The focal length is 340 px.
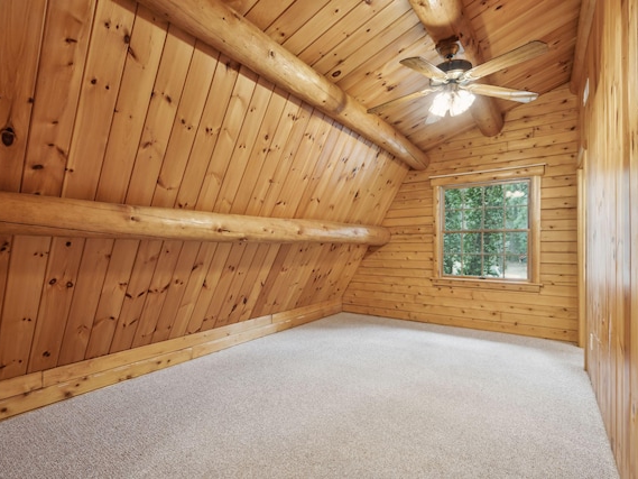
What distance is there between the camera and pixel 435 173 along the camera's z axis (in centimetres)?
483

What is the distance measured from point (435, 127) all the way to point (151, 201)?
3430mm

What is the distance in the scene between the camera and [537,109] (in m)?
4.18

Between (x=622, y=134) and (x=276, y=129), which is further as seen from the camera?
(x=276, y=129)

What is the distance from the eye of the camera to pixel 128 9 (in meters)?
1.66

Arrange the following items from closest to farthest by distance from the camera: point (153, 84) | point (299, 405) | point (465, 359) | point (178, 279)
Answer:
1. point (153, 84)
2. point (299, 405)
3. point (178, 279)
4. point (465, 359)

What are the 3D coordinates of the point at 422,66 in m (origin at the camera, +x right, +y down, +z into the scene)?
(0.66, -1.11, 2.22)

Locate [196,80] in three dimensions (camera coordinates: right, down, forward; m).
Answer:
(-0.74, -0.97, 2.07)

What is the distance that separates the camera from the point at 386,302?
522 cm

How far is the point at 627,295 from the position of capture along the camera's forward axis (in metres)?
1.44

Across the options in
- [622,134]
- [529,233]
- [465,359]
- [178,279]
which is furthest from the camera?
[529,233]

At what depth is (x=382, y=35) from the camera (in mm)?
2526

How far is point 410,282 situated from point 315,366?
241cm

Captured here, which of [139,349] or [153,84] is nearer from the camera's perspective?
[153,84]

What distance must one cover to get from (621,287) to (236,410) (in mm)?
2214

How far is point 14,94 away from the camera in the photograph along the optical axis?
1.54m

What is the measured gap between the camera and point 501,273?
4.49 metres

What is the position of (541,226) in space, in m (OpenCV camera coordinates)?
(2.64, -0.16, 4.14)

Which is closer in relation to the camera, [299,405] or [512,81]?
[299,405]

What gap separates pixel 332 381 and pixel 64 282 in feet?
6.65

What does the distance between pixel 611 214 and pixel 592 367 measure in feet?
5.17

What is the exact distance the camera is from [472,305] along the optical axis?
455cm

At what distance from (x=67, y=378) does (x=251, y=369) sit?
1.35 m
